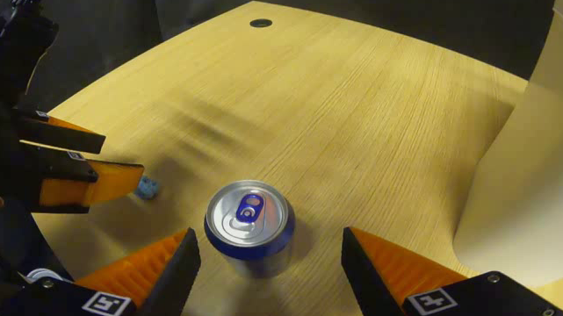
Quick one: pixel 413,40 nearer the lens than pixel 100,68? Return a boolean. True
Quick one: pixel 327,301 nearer the lens than pixel 239,12? Return a boolean. True
Quick one: pixel 407,308 nearer the lens than pixel 297,293? Return a boolean. True
How far are pixel 413,40 and pixel 297,293 from each other? Roughly is fine. Use a full sentence. distance from pixel 413,40 to pixel 297,293 is roughly 505 millimeters
Please give distance of pixel 327,301 from pixel 100,68. Roughly is fine. Use a full sentence. Pixel 327,301 and pixel 100,68 sit about 790 millimeters from each other.
What is the depth value of pixel 161,171? Roughly is fine. Use a full sentence. Looking through the camera, pixel 161,171 is about 278 millimeters away.
Distance of pixel 239,12 relative to pixel 407,308? Roughly is fine. Use a full sentence. The straight-line distance between pixel 407,308 and pixel 239,12 is 632 millimeters.
